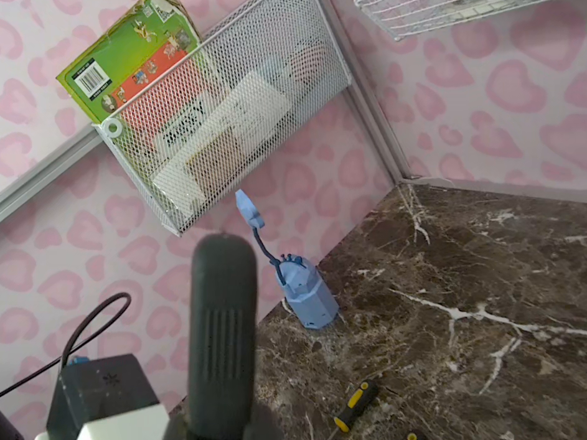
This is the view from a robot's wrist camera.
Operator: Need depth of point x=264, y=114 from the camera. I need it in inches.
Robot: Estimated at 23.3in.
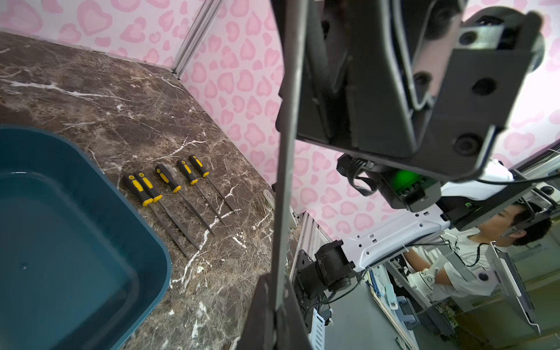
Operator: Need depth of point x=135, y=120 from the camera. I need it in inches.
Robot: Estimated at 17.4in.
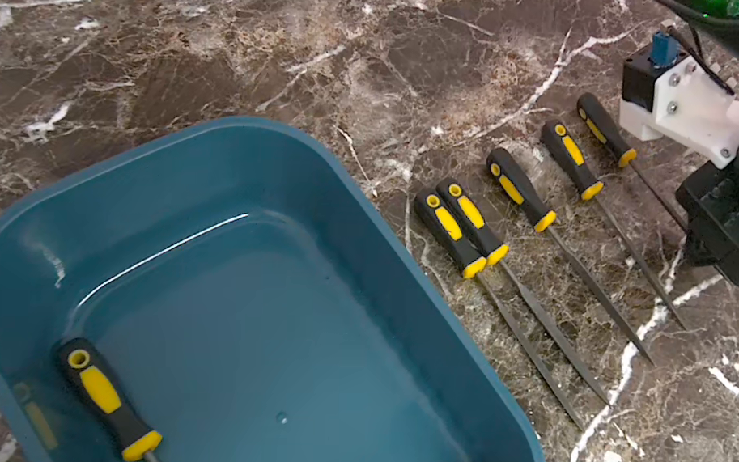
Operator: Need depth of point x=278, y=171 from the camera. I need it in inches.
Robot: Estimated at 12.3in.
